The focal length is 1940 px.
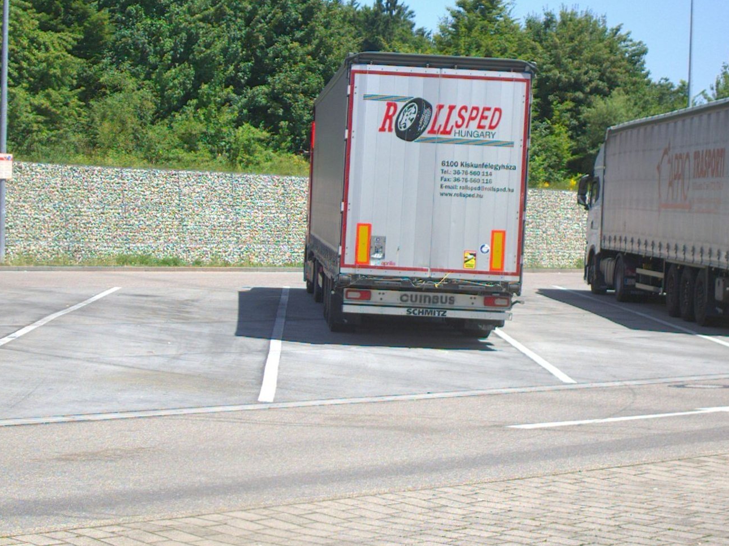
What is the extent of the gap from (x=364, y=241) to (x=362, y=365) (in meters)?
3.81

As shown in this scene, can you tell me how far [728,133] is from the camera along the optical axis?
1360 inches

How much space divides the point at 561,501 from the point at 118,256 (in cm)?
4042

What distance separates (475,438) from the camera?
15.5 m

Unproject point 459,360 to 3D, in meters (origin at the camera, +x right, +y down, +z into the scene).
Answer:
(1.22, 1.11, 24.80)

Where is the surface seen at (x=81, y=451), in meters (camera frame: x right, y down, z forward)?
(-2.06, 1.29, 14.05)

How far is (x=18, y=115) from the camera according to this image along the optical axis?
51.9 meters

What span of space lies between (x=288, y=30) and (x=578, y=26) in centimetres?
1725

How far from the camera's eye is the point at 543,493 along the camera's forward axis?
1093 centimetres

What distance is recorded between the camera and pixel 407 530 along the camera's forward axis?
951 centimetres

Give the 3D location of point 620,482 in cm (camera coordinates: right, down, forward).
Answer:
(151, 123, 1153)

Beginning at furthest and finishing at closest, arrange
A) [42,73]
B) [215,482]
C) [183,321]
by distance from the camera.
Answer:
[42,73], [183,321], [215,482]

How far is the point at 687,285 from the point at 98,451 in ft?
82.8

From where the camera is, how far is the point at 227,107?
187 ft

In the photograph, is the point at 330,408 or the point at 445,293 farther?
the point at 445,293

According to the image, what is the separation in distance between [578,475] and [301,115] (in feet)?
158

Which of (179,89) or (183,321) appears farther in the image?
(179,89)

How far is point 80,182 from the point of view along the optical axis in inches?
1979

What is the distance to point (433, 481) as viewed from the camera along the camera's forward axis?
1241 centimetres

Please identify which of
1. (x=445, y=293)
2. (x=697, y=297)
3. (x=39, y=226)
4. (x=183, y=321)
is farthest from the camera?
(x=39, y=226)

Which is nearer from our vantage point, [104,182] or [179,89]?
[104,182]

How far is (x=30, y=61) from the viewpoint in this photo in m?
52.4

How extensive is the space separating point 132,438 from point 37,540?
6.37 m
